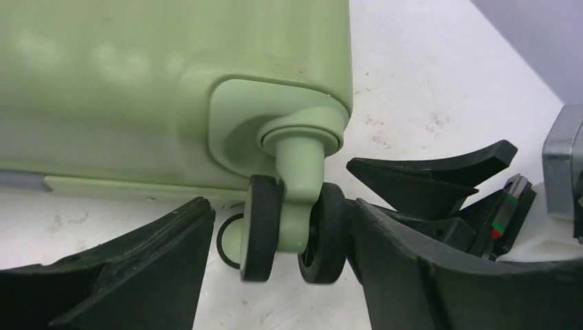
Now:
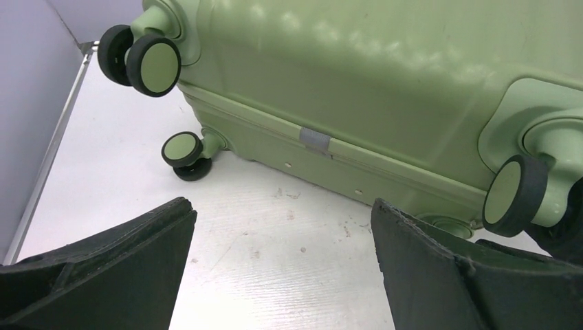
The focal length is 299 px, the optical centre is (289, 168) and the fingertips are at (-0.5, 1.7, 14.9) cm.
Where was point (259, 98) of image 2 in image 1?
out of view
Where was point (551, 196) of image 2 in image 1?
[292, 225]
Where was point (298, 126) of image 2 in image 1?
out of view
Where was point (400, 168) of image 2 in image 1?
[159, 190]
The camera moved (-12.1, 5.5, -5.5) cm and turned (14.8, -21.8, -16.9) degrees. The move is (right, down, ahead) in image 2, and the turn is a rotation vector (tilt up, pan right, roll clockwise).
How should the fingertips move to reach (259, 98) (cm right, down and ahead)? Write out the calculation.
Same point in image 1: out of view, so can't triangulate
Depth: about 29.9 cm
Right of the camera = (x - centre x) * depth / focal length = (259 - 289) * 29.9 / 299 = -3.0 cm
Down from the camera = (y - centre y) * depth / focal length = (98 - 168) * 29.9 / 299 = -7.0 cm
Offset = (right, down, depth) - fingertips = (-3.0, -7.0, 29.9) - (-0.5, 1.7, 14.9) = (-2.5, -8.7, 15.0) cm
Between the fingers? no
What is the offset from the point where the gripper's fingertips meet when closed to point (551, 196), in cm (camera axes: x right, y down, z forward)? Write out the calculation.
Same point in image 1: (292, 225)
Lens distortion: small
Corrected for the turn = (292, 225) rotated by (-14.8, 21.8, 16.9) degrees = (384, 335)
Parallax in x = 384 - 551 = -167 px
Pixels from centre = 384 - 289 = 95 px
Depth = (focal length * move right - pixels from centre * move ahead) / parallax = (299 * (-12.1) - 95 * (-5.5)) / (-167) = (-3617.9 - (-522.5)) / (-167) = -3095.4 / (-167) = 18.5 cm
Right of the camera: about 16.5 cm
Down from the camera: about 1.8 cm
Offset = (right, down, depth) - fingertips = (16.5, 1.8, 18.5) - (-0.5, 1.7, 14.9) = (17.0, 0.1, 3.6) cm
Between the fingers? no
